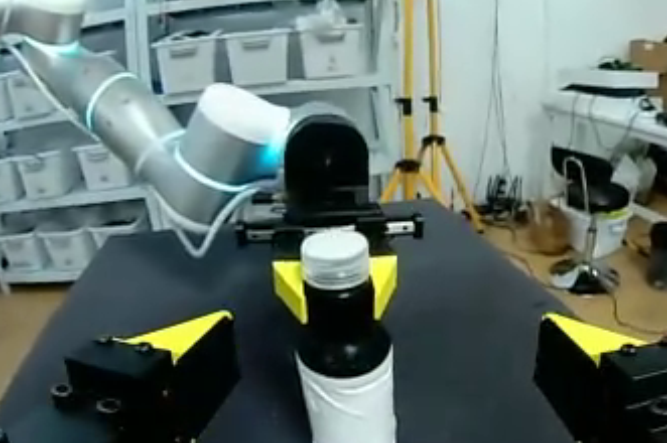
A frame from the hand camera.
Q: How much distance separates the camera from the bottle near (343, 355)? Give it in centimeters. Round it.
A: 23 centimeters
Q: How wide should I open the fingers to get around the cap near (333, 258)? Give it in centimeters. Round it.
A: 4 centimeters
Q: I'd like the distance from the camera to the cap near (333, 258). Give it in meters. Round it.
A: 0.23 meters
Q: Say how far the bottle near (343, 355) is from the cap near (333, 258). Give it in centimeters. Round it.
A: 6 centimeters
